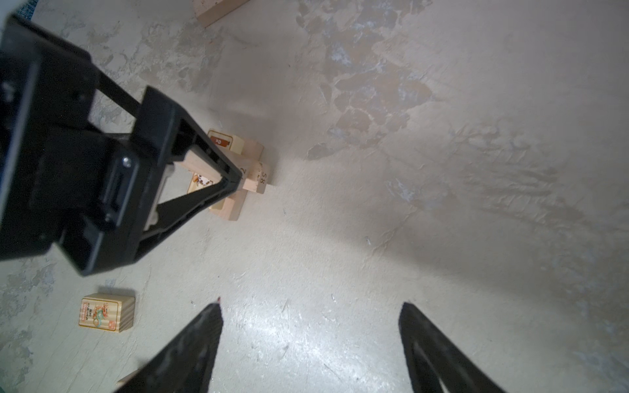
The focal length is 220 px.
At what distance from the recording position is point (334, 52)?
0.706ft

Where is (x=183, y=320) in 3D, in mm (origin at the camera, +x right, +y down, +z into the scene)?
(-127, 119, 221)

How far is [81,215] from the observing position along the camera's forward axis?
81 mm

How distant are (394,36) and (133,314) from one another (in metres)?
0.372

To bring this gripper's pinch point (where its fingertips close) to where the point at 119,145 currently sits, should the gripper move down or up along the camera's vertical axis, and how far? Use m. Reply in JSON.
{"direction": "up", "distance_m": 0.066}

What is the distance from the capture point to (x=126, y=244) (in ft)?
0.282

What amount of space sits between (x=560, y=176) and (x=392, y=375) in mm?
181

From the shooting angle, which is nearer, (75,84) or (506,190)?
(75,84)

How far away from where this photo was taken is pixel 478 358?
0.505 ft

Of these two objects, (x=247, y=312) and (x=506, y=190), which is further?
(x=247, y=312)

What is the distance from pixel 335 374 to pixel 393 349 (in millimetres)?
51

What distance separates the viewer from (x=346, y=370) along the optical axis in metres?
0.175

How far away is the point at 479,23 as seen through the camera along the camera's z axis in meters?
0.183

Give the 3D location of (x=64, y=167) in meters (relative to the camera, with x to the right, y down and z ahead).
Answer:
(-0.080, -0.008, 0.072)

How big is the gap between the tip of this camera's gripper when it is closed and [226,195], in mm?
92

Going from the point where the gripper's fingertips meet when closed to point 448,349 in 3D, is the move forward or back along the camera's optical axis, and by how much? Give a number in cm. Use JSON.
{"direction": "back", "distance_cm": 2.6}

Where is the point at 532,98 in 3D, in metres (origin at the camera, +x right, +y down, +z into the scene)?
(0.166, -0.067, 0.166)

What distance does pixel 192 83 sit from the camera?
0.852 ft

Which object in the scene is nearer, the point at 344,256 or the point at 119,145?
the point at 119,145

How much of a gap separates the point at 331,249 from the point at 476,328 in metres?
0.114

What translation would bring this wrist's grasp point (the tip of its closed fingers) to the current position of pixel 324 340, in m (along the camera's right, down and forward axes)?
(0.012, 0.063, 0.089)

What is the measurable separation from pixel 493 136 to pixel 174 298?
31.9 cm

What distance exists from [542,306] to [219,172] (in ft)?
0.751

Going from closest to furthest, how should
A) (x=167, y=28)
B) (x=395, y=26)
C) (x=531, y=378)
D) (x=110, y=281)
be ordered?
(x=531, y=378), (x=395, y=26), (x=110, y=281), (x=167, y=28)

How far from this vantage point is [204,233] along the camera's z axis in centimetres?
22.8

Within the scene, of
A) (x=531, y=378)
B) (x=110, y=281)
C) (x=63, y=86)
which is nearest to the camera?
(x=63, y=86)

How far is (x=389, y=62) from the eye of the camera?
19.9cm
